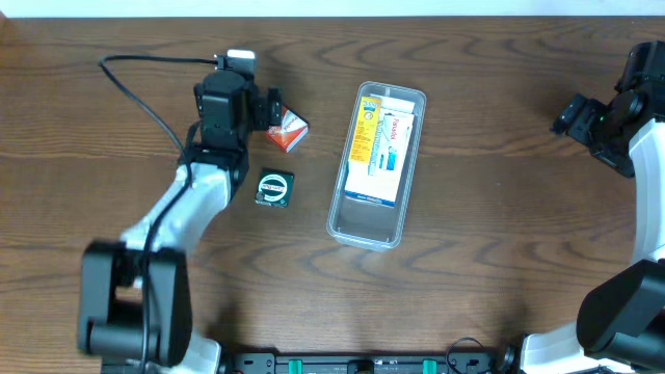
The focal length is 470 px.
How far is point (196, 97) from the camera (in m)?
0.781
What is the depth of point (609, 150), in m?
0.673
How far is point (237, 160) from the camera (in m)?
0.649
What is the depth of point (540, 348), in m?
0.639
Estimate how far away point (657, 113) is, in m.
0.507
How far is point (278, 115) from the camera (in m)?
0.804
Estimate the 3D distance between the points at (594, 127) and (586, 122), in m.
0.028
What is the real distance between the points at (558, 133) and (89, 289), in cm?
67.1
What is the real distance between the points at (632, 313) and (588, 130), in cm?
35.4
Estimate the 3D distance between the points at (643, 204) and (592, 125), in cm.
23.6
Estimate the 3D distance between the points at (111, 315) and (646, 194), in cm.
55.0
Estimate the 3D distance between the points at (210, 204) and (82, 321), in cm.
19.0
